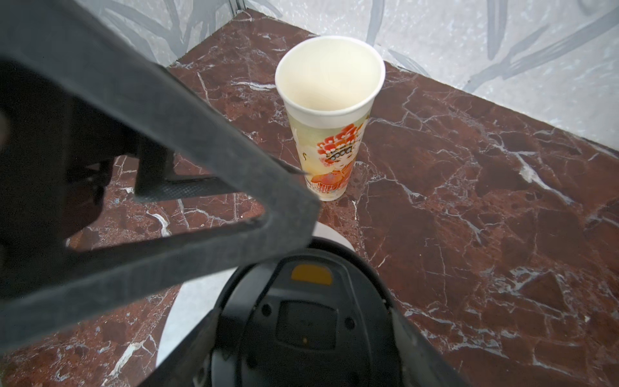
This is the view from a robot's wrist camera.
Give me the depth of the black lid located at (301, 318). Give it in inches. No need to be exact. Around 3 in.
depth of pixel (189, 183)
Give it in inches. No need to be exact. I'd say 5 in.
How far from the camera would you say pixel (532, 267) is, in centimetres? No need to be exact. Depth: 25 cm.
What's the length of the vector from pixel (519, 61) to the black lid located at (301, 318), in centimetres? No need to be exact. Approximately 47 cm.
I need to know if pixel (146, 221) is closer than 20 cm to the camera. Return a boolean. false
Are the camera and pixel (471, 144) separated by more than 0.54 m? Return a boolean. false
